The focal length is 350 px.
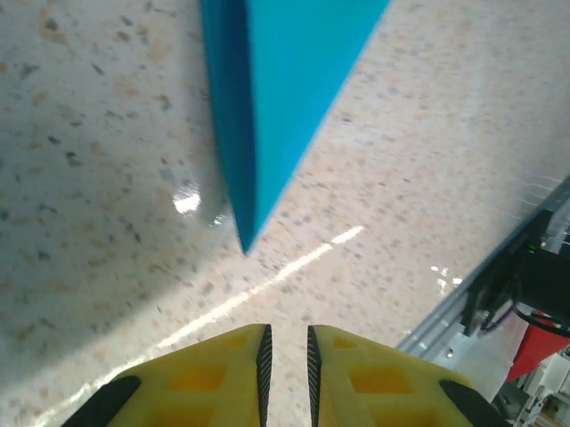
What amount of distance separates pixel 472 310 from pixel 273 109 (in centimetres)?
32.2

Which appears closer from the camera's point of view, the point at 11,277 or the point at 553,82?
the point at 11,277

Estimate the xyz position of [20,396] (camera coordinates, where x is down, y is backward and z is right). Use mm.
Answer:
(45, -85, -65)

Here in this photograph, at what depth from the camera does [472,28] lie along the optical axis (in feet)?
0.541

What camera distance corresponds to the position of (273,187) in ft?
0.347

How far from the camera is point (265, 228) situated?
120 mm

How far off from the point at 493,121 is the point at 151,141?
22.2 cm

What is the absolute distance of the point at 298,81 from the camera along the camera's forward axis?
0.341ft

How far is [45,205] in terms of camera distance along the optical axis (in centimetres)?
7.4

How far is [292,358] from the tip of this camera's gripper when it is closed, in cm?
7.6

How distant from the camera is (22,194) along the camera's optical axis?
71 mm

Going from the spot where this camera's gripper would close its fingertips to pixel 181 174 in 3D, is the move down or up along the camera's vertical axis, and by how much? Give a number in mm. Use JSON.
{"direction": "up", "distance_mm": 44}

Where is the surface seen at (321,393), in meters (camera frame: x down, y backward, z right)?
(0.036, -0.069, 0.007)

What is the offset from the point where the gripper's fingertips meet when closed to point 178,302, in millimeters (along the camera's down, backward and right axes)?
(-7, -14, -34)

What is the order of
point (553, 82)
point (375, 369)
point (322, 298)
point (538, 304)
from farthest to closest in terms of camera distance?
1. point (538, 304)
2. point (553, 82)
3. point (322, 298)
4. point (375, 369)

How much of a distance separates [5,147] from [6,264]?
0.025 meters

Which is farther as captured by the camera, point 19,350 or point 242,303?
point 242,303

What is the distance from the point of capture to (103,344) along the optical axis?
3.73 inches

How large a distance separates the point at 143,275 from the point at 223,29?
6.8 centimetres

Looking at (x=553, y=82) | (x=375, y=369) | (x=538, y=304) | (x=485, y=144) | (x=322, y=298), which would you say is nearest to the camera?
(x=375, y=369)

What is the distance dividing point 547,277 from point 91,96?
415 millimetres

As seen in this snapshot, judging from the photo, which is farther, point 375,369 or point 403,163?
point 403,163

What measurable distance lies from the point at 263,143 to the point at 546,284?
0.371 metres

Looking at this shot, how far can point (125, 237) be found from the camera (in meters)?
0.088

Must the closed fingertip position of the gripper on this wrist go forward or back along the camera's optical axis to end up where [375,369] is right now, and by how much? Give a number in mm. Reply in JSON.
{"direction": "back", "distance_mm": 24}

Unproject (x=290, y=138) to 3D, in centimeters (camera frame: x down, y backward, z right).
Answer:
(-2.3, -10.7, 0.2)

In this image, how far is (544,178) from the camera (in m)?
0.374
